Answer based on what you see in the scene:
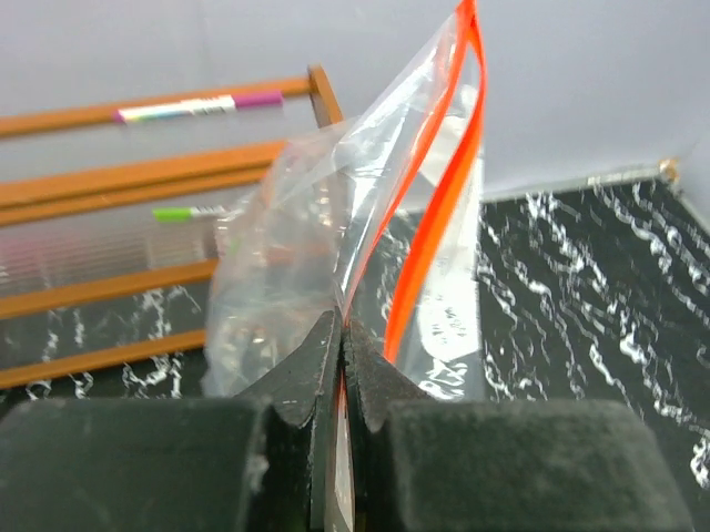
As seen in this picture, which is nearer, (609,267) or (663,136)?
(609,267)

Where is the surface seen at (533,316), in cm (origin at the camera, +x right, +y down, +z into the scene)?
(25.5, 6.5, 59.3)

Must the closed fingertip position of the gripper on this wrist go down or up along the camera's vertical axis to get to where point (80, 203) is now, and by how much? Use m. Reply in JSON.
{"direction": "up", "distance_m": 0.068}

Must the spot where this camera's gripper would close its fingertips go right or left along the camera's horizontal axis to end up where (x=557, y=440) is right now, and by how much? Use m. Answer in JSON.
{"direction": "right", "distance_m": 0.017}

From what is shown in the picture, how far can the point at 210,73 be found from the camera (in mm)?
491

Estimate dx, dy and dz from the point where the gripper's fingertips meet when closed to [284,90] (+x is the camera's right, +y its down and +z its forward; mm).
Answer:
(-54, -178, 236)

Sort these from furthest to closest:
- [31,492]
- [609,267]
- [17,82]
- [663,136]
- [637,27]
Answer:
[663,136] > [609,267] > [637,27] > [17,82] > [31,492]

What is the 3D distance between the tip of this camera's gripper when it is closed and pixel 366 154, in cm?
6.1

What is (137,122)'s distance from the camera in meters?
0.362

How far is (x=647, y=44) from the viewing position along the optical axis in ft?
1.895

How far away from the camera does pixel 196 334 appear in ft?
1.791

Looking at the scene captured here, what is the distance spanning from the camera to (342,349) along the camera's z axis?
132mm

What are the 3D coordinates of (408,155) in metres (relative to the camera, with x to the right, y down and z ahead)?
(0.022, -0.041, 0.156)

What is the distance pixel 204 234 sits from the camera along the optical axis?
47.2cm

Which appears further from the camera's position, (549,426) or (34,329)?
(34,329)

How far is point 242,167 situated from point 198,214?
0.558 feet

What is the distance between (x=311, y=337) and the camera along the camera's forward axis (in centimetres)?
12.3

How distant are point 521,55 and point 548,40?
0.035 m

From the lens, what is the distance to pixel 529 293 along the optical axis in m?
0.615

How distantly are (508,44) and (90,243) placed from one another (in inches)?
21.47

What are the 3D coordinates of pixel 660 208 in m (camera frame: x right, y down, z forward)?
(0.519, -0.100, 0.712)

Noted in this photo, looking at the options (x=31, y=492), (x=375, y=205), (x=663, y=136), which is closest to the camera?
(x=31, y=492)

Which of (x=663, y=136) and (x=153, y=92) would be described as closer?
(x=153, y=92)

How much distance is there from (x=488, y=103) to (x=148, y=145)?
449 mm

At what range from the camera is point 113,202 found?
327 mm

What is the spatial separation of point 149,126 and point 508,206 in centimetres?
55.2

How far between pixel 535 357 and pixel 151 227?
49.2cm
